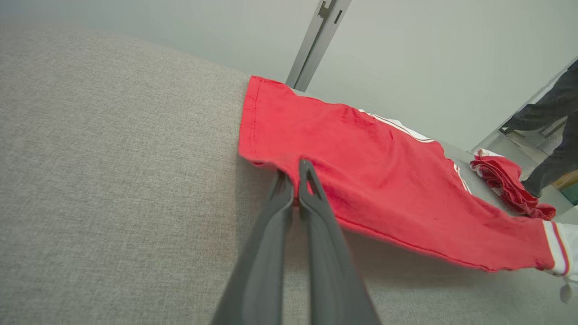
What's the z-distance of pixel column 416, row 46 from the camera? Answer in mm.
Roughly 688 mm.

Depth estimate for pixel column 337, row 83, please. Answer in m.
Roughly 0.740 m.

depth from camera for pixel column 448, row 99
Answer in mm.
Roughly 849 mm.

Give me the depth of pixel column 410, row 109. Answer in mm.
Roughly 855 mm.

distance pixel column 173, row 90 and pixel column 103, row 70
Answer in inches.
Roughly 3.1 in.

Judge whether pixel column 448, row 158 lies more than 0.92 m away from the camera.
No.

